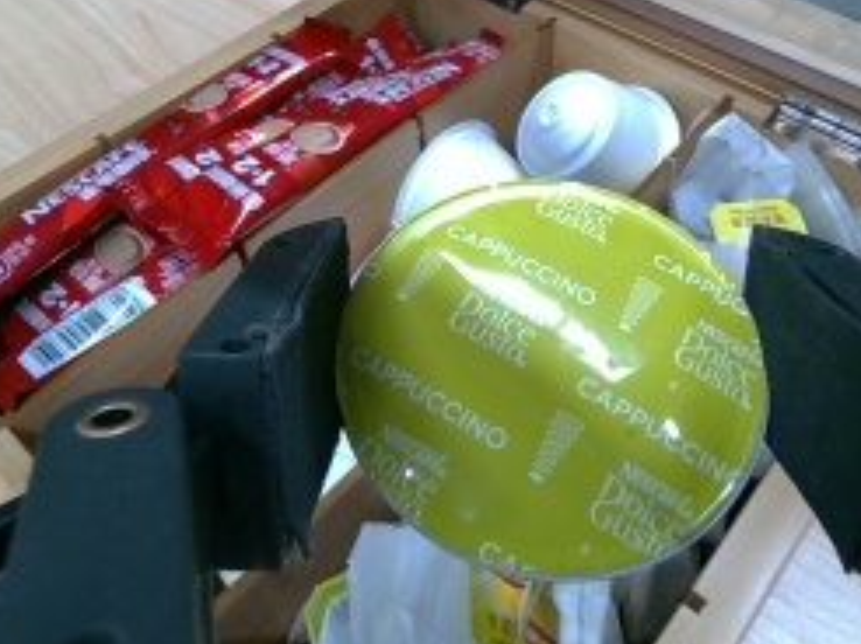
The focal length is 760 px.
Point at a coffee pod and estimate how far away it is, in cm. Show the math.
Position in the image: (596, 127)
Endpoints: (524, 117), (672, 143)
Size in pixels = √((672 - 524)² + (143 - 117)²) = 150 px
Real size ≈ 4.7 cm
Distance = focal length × real size / size in pixels = 760 × 4.7 / 150 = 23.8 cm
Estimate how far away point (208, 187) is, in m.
0.206
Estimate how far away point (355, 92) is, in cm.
24.8
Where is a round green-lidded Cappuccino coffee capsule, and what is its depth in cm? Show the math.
Position in the image: (551, 365)
Endpoints: (341, 379), (764, 379)
Size in pixels = 764 - 341 = 423 px
Real size ≈ 4.6 cm
Distance = focal length × real size / size in pixels = 760 × 4.6 / 423 = 8.3 cm
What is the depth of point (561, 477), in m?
0.074
